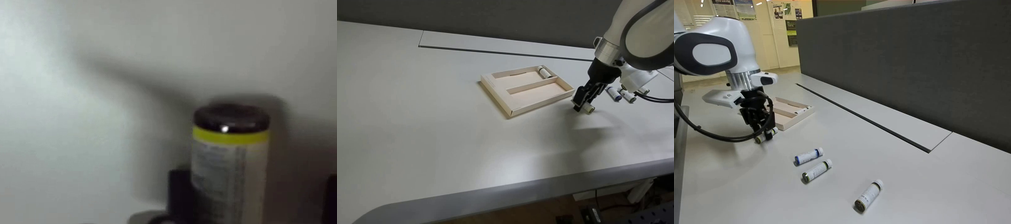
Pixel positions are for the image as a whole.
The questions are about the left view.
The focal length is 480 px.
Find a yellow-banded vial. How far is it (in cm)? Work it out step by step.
Location: (230, 190)
Opposite edges: (196, 191), (264, 196)
Size in pixels = √((264 − 196)² + (196 − 191)²) = 68 px
Real size ≈ 2.2 cm
Distance from the camera = focal length × real size ÷ size in pixels = 480 × 2.2 ÷ 68 = 15.5 cm
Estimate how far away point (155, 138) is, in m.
0.167
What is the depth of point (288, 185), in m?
0.171
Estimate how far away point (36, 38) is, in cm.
15.8
